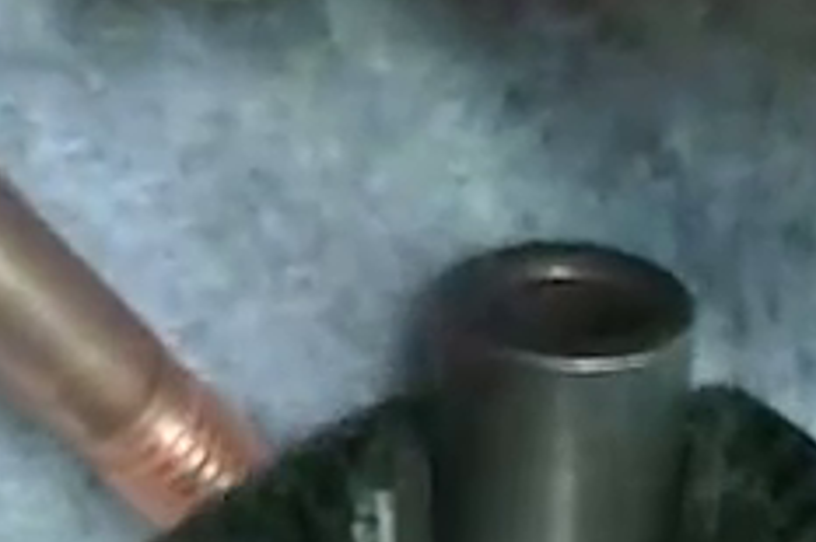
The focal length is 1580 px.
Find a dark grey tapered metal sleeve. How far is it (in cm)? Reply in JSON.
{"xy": [562, 340], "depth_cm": 10.2}
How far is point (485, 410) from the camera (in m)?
0.102
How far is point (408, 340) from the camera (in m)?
0.118
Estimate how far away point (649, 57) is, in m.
0.110
